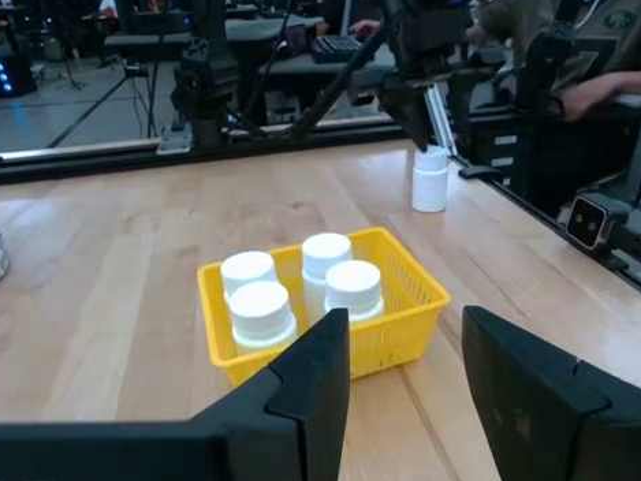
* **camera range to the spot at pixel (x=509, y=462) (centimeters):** 7.7
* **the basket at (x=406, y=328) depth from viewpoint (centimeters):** 27.5
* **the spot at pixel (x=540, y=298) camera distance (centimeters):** 35.3
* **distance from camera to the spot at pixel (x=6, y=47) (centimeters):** 347.5
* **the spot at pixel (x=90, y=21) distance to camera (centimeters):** 355.3
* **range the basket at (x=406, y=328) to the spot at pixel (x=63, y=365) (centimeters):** 24.8
